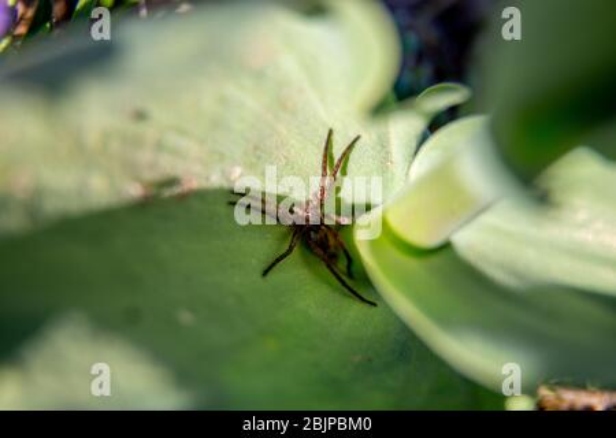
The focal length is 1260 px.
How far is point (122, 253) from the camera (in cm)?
17.5
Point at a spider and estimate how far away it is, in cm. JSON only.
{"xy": [316, 222], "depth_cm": 20.7}
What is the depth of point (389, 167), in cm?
22.2
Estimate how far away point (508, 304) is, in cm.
20.7
